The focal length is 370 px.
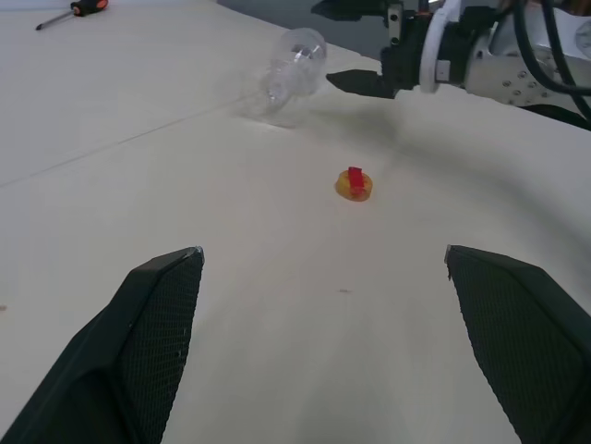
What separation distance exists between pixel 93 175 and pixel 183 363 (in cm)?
21.7

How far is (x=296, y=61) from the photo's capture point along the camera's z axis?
36.9 centimetres

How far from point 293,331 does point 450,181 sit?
0.757 feet

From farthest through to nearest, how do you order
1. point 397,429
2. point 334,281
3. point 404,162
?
1. point 404,162
2. point 334,281
3. point 397,429

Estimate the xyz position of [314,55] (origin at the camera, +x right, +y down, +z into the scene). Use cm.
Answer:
(2.1, -17.3, 37.2)

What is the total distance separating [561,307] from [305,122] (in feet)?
1.098

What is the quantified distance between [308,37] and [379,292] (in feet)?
0.908

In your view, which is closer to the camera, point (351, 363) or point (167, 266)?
point (167, 266)

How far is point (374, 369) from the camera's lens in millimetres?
179

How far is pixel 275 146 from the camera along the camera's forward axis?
0.331 m

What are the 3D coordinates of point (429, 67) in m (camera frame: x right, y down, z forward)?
(0.109, -0.125, 0.290)

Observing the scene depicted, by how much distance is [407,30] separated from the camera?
29.3 centimetres

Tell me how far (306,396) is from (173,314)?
0.105m

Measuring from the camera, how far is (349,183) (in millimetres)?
289

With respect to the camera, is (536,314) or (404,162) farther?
(404,162)

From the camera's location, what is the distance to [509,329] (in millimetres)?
74

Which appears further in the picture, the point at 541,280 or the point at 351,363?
the point at 351,363

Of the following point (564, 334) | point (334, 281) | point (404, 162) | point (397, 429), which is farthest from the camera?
point (404, 162)

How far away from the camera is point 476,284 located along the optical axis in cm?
8.7

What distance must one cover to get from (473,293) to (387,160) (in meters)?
0.274

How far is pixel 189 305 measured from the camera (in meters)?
0.090

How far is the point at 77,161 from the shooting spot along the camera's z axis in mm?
264

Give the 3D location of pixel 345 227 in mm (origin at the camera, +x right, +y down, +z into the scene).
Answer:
(37, 3, 263)
